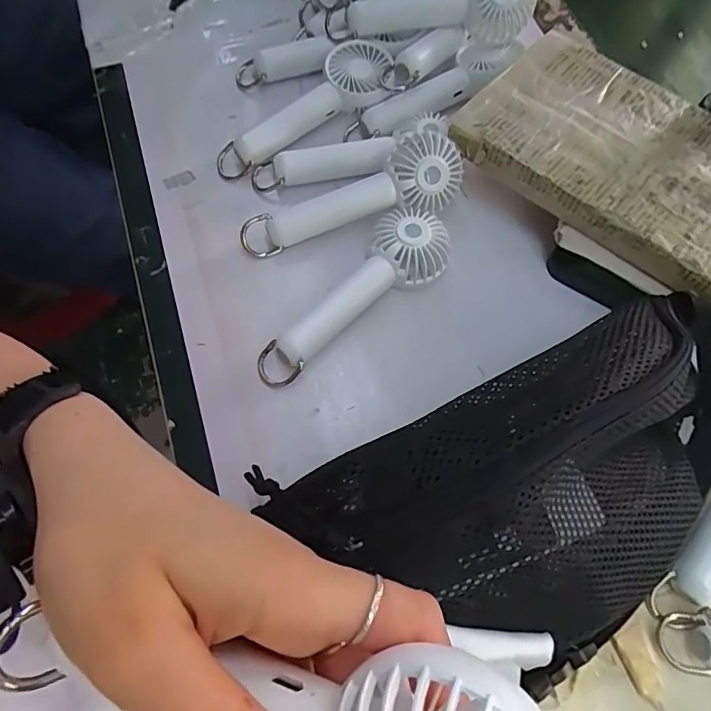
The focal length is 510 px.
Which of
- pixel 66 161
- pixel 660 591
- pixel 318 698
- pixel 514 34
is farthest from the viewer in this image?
pixel 66 161

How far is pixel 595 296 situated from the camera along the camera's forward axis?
35.6 cm

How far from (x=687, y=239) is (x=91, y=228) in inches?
27.76

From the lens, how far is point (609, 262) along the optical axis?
1.125 feet

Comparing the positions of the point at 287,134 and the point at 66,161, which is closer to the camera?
the point at 287,134

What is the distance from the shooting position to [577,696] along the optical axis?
27.1 centimetres

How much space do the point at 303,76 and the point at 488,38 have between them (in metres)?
0.16

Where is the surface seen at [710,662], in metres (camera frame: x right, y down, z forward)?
(0.185, 0.160, 0.266)

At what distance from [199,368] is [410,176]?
0.644ft

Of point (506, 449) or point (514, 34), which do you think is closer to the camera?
point (506, 449)

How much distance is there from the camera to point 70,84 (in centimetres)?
69.9

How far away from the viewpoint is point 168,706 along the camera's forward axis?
0.359 feet

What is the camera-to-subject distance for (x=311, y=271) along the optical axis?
37.4 centimetres

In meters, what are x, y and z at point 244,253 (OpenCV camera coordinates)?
(-0.082, -0.075, 0.377)

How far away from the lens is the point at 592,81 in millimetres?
378

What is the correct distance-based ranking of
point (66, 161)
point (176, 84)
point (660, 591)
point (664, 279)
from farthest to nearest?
point (66, 161), point (176, 84), point (664, 279), point (660, 591)

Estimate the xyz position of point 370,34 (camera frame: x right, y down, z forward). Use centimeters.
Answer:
(1.2, -26.6, 42.3)

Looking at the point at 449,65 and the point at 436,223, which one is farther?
the point at 449,65

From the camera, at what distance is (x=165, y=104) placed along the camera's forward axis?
1.562ft

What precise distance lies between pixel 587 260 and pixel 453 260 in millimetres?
90

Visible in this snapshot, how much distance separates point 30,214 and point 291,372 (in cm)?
56.6

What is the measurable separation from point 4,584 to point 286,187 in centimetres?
31.1

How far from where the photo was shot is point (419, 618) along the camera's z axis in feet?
0.44
